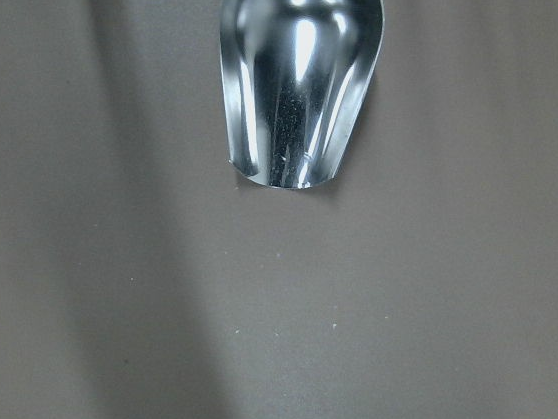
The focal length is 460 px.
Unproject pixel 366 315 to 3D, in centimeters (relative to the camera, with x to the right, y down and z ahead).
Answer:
(6.1, 7.4, 32.1)

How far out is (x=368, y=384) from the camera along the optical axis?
324 mm

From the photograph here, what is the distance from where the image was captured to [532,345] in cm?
32.6

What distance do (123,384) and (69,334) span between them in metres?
0.051

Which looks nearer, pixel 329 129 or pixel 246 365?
pixel 329 129

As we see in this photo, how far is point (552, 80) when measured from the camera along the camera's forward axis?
1.030 feet

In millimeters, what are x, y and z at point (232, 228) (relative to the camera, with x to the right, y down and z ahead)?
(-32, 13, 314)

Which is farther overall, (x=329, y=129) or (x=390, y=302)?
(x=390, y=302)

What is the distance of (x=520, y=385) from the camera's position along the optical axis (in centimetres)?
32.7

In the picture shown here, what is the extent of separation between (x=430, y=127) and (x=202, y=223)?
0.167m

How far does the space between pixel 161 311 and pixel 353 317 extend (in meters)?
0.132

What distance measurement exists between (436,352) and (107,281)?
23.3 cm

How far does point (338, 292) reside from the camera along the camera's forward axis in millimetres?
319

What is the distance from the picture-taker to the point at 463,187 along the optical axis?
317 mm

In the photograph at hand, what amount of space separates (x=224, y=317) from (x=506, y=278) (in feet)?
0.647

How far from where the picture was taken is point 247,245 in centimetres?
31.5

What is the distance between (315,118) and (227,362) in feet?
0.577

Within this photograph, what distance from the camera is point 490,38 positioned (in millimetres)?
311

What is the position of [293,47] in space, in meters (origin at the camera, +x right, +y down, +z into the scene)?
(0.009, -0.099, 0.282)

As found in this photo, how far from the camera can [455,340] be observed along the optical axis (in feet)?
1.062

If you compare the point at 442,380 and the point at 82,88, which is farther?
the point at 442,380
